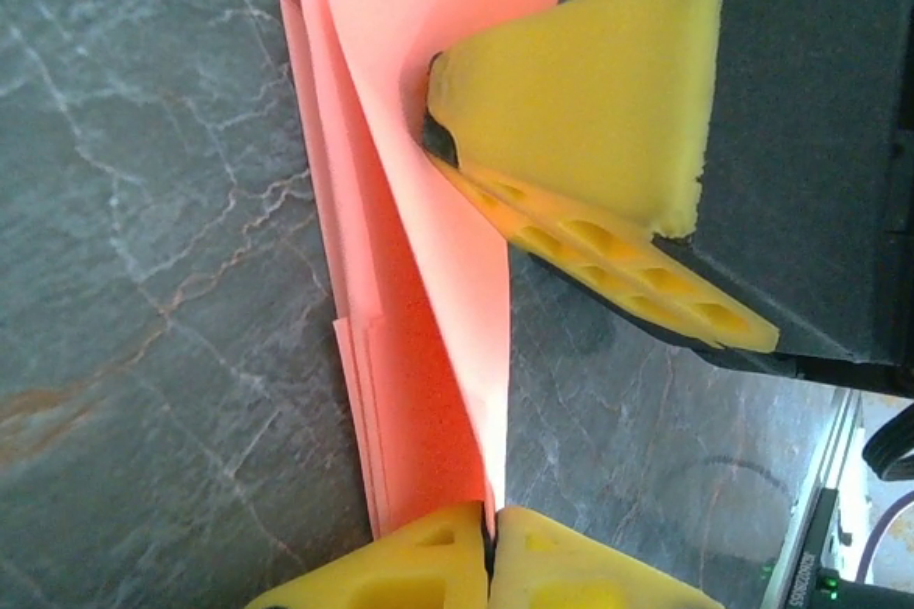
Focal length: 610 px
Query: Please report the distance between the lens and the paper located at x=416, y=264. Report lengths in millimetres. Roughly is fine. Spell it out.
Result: Ninety-one millimetres.
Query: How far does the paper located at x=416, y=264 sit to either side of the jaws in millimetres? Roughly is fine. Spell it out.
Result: Left twelve millimetres.
